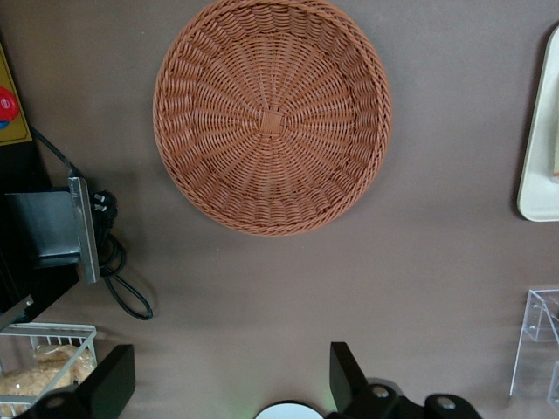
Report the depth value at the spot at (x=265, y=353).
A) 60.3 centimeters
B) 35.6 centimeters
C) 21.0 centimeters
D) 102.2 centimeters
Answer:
A
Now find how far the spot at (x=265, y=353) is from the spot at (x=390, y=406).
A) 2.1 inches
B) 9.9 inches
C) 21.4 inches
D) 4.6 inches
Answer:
C
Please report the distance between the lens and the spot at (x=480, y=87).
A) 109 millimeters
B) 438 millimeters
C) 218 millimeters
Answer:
B
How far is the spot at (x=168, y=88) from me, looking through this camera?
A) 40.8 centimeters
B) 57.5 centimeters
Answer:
A
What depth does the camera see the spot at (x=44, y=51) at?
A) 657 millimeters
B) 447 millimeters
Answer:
B
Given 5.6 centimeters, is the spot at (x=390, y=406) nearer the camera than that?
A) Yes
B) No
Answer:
B
